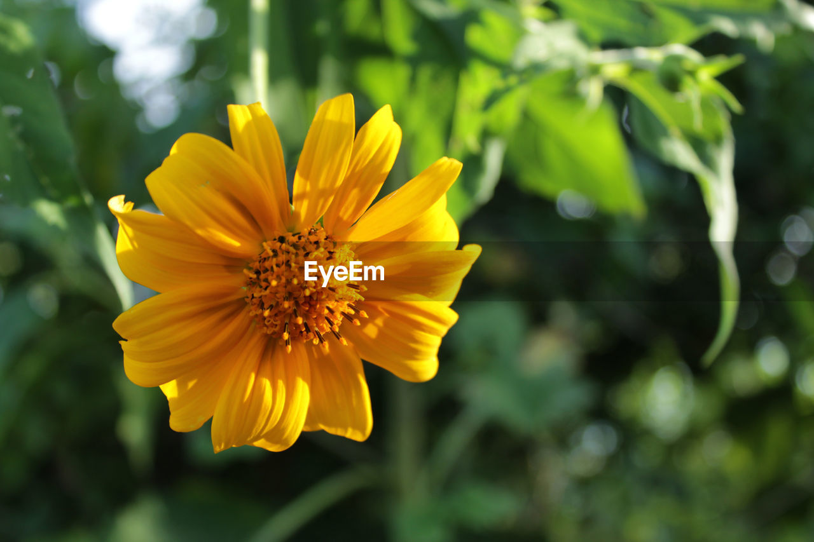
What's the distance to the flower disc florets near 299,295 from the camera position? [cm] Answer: Roughly 20.6 centimeters.
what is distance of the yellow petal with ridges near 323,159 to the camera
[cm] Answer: The depth is 18.6 centimeters.
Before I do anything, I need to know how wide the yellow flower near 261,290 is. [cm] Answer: 9.9 centimeters
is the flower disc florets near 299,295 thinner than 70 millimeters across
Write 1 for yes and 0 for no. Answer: 1
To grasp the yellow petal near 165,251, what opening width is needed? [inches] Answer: 0.7 inches
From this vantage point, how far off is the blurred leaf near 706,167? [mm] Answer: 254 millimeters, roughly.
